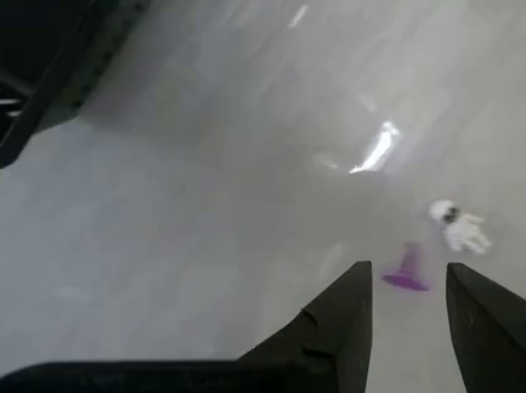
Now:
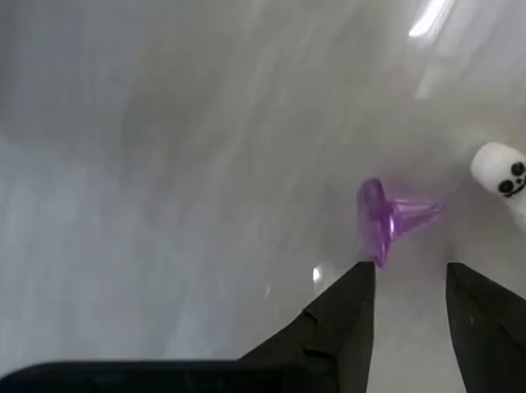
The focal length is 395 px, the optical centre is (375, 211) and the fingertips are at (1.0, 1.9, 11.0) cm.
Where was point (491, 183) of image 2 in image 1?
[440, 216]
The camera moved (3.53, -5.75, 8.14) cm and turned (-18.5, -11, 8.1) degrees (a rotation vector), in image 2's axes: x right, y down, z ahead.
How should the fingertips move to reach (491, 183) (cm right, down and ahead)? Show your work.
In image 1: (440, 216)
Lens distortion: small
With the camera's turn undone = (440, 216) rotated by (18.5, 11, -8.1) degrees = (518, 65)
Shift in y = 65 - 183 = -118 px
Pixels from centre = 65 - 211 = -146 px
Depth = (focal length * move down - pixels from centre * move ahead) / shift = (395 * (-5.75) - (-146) * 8.14) / (-118) = (-2271.25 - (-1188.44)) / (-118) = -1082.81 / (-118) = 9.2 cm
Right of the camera = (x - centre x) * depth / focal length = (491 - 375) * 9.2 / 395 = 2.7 cm
Down from the camera = (y - centre y) * depth / focal length = (183 - 211) * 9.2 / 395 = -0.7 cm
Offset = (right, down, depth) - fingertips = (2.7, -0.7, 9.2) - (1.0, 1.9, 11.0) = (1.7, -2.6, -1.8) cm
Is that point where the fingertips would close? no
